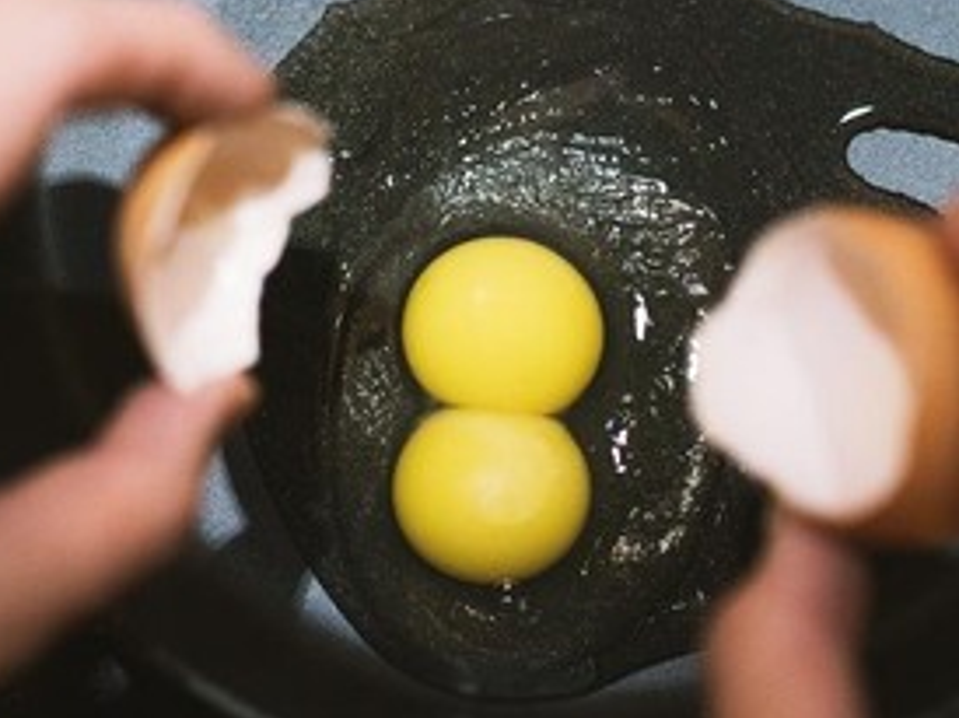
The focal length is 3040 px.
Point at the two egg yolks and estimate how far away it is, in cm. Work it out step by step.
Pixel: (498, 408)
Endpoints: (484, 583), (505, 236)
Apparent size = √((505 − 484)² + (583 − 236)²) = 348 px
True size ≈ 5.9 cm
Distance = focal length × true size / apparent size = 3040 × 5.9 / 348 = 51.5 cm
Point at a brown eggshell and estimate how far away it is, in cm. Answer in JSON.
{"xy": [936, 373], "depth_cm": 40.1}
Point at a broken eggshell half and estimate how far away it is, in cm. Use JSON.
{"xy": [866, 380], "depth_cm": 42.4}
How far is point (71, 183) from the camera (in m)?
0.540
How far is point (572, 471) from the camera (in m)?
0.515
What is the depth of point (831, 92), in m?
0.544
